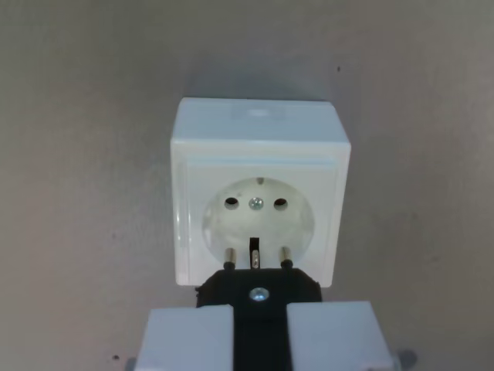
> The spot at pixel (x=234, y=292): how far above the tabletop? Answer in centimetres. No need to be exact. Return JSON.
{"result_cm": 10}
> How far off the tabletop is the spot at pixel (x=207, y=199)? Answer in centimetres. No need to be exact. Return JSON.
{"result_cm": 5}
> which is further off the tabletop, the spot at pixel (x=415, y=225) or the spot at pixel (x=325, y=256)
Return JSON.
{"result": "spot at pixel (x=325, y=256)"}
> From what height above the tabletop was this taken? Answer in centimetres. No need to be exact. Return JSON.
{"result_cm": 19}
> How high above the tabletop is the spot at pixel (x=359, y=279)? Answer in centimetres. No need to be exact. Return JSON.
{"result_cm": 0}
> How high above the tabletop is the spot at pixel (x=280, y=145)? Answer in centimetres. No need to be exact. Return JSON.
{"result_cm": 5}
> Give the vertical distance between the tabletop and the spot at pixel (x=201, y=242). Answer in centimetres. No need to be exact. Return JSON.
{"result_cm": 5}
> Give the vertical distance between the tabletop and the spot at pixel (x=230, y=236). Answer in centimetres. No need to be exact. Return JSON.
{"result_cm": 4}
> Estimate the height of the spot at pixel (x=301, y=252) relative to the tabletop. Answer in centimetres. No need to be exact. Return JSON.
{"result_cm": 5}
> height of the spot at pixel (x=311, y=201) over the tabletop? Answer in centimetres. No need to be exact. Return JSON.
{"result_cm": 5}
